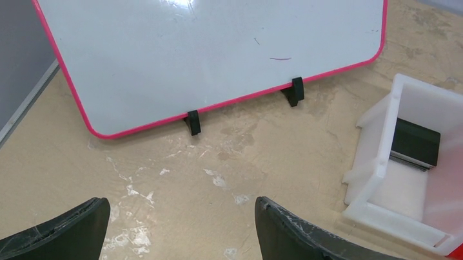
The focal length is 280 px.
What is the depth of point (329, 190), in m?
0.364
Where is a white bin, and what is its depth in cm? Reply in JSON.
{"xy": [404, 201], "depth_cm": 35.9}
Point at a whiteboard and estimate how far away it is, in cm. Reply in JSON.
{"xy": [163, 58], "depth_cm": 33.1}
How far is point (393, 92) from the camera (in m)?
0.324
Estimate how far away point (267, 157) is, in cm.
37.7
